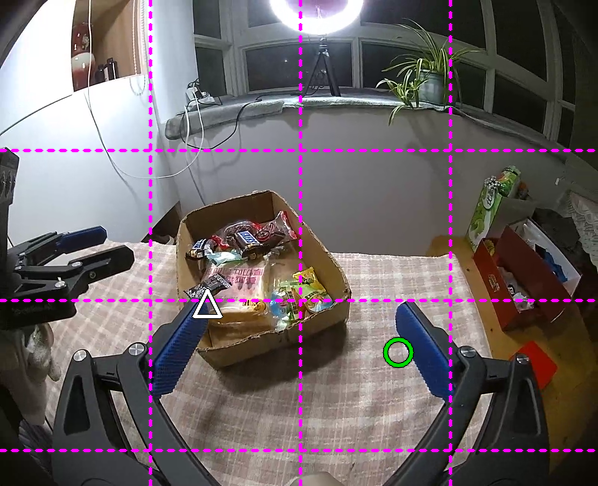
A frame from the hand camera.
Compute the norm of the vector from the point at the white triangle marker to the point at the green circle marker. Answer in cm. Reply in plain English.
The estimated distance from the point at the green circle marker to the point at the white triangle marker is 21.2 cm.
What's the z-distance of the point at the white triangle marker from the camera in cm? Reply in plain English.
The estimated depth of the point at the white triangle marker from the camera is 22.6 cm.
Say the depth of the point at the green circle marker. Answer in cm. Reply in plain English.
The point at the green circle marker has a depth from the camera of 20.9 cm.
